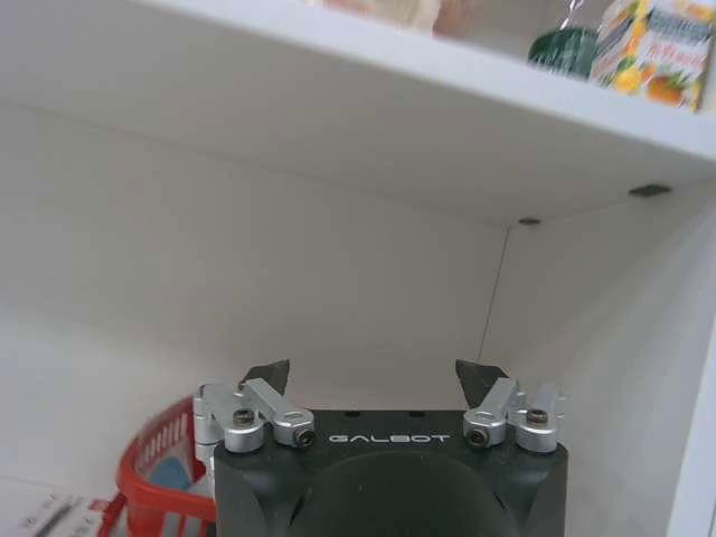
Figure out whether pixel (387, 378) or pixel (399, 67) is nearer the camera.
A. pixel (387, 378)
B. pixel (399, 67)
B
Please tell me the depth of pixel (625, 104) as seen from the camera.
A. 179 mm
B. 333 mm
A
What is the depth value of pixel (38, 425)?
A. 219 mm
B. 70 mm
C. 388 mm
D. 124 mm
C
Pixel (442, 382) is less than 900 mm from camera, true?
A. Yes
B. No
A
